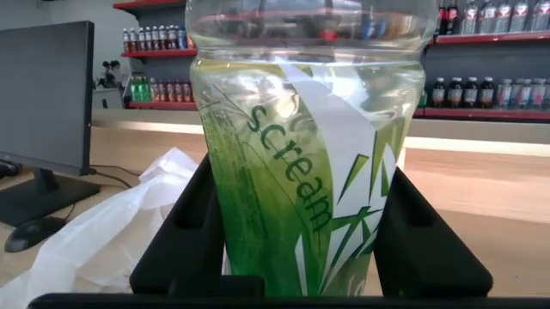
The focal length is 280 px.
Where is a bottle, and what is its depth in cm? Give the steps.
Pixel: (470, 87)
Edges: (471, 77), (471, 107)
Apparent span = 107 - 77 = 30 px
Real span ≈ 17.4 cm
Distance from the camera = focal length * real span / apparent span = 280 * 17.4 / 30 = 162.4 cm
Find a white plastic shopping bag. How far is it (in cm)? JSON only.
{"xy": [88, 257], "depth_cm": 39.0}
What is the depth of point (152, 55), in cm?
199.9
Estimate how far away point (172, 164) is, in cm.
45.2
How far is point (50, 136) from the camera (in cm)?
50.3
